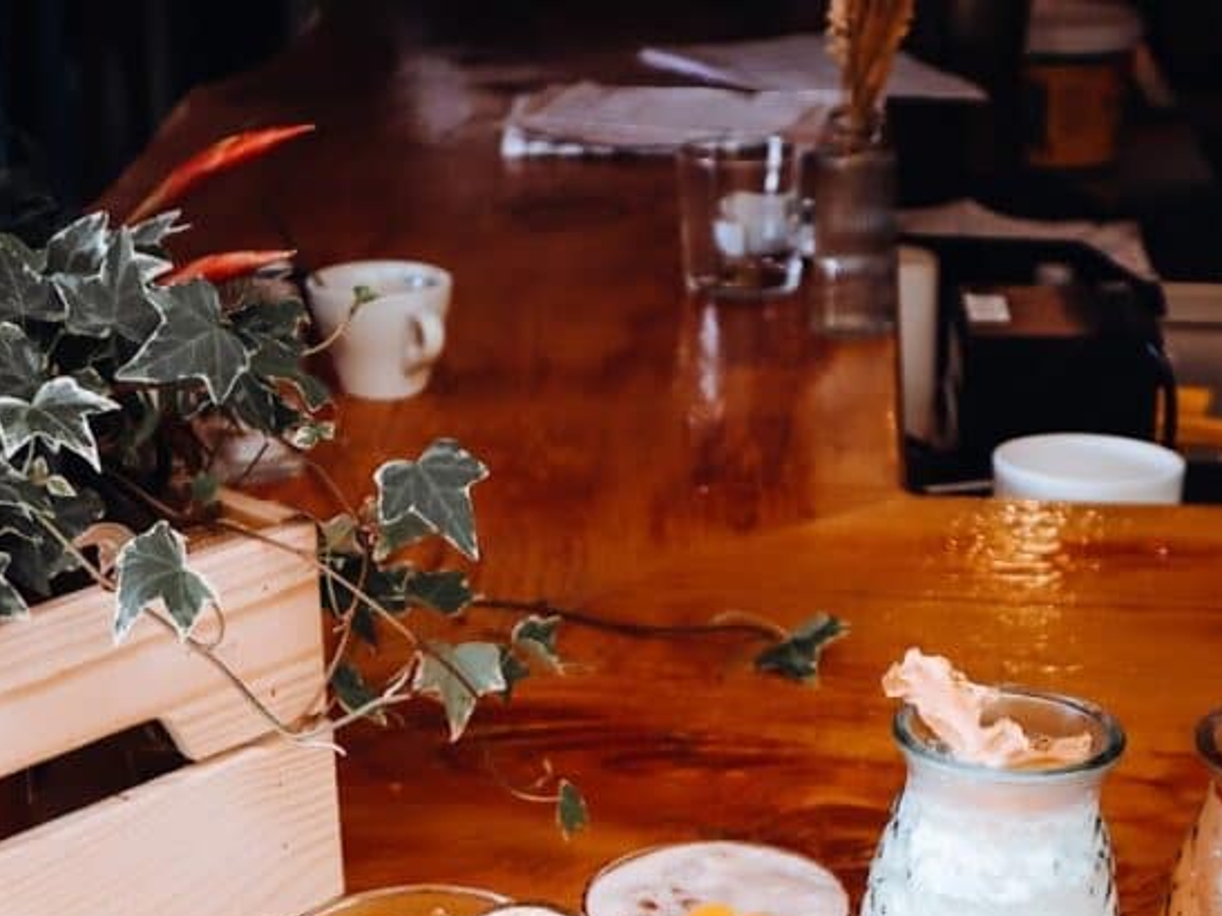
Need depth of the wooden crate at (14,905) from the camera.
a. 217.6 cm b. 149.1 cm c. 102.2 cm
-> c
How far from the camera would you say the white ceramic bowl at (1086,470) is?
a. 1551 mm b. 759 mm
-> a
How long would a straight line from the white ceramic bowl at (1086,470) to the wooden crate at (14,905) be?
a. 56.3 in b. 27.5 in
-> b
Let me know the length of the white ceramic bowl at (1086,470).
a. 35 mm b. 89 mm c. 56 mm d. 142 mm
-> b
